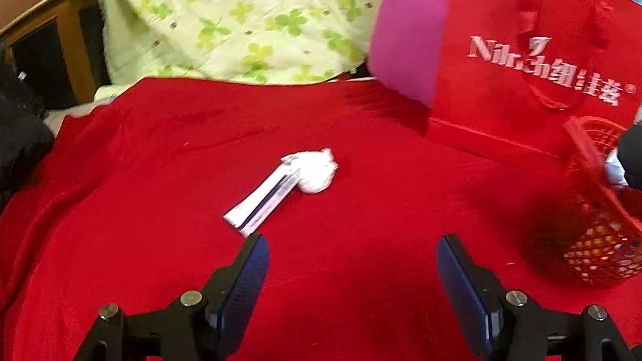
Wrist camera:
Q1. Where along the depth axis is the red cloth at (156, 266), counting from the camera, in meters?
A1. 0.300 m

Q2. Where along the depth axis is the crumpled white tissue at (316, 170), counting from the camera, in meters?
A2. 0.400 m

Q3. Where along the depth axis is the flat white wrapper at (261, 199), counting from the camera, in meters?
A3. 0.363 m

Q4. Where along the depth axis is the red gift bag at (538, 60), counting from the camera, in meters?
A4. 0.366 m

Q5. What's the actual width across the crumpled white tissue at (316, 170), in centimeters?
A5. 5.9 cm

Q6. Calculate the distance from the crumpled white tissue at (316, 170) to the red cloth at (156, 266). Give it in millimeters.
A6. 250 mm

